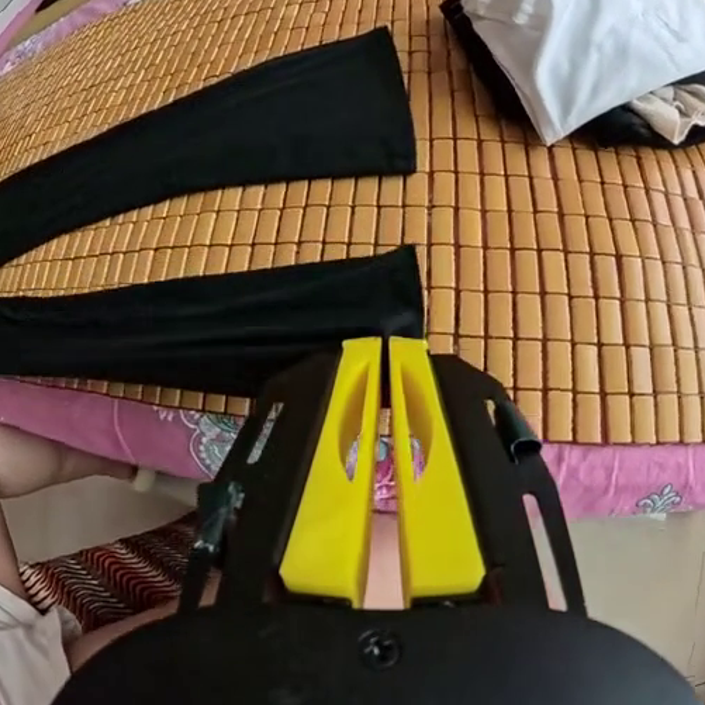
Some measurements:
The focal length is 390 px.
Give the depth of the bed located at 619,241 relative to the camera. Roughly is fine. 278 millimetres
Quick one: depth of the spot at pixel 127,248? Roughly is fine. 385 millimetres
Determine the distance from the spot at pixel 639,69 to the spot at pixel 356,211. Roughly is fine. 297 millimetres
